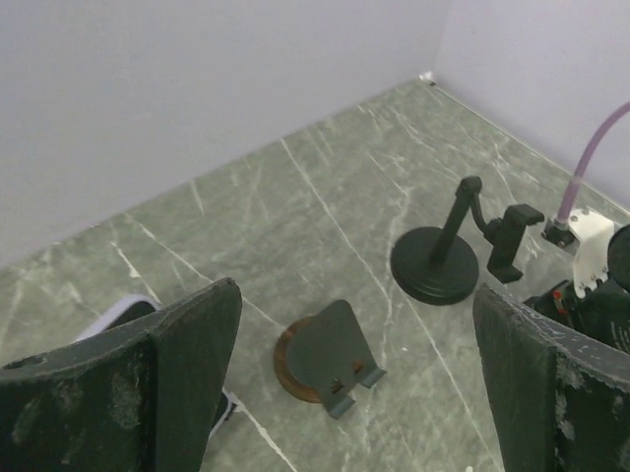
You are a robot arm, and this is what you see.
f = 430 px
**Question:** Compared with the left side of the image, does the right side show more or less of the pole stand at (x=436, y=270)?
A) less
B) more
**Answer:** B

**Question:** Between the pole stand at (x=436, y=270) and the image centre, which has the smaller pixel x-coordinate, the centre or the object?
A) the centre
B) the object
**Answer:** A

